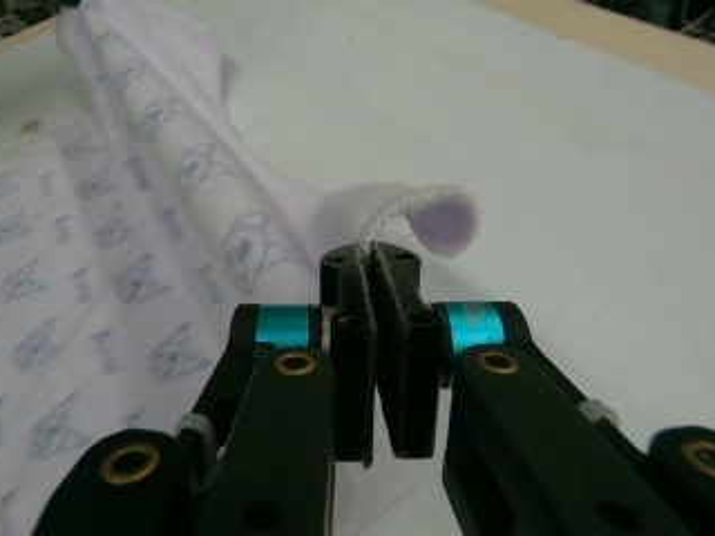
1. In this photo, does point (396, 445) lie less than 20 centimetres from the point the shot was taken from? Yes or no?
yes
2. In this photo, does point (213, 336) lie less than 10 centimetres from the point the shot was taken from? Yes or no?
no
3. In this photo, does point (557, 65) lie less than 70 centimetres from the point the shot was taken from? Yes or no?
yes
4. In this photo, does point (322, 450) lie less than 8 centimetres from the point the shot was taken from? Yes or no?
yes
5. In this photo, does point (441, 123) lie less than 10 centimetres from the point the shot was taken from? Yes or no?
no
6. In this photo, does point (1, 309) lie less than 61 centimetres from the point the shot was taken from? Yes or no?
yes
